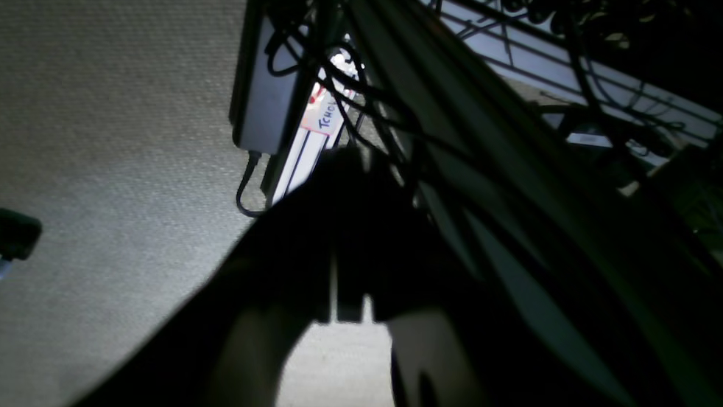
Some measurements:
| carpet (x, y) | (58, 95) |
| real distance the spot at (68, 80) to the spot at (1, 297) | 51 centimeters |
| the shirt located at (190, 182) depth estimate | not visible |
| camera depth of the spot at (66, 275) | 75 centimeters |
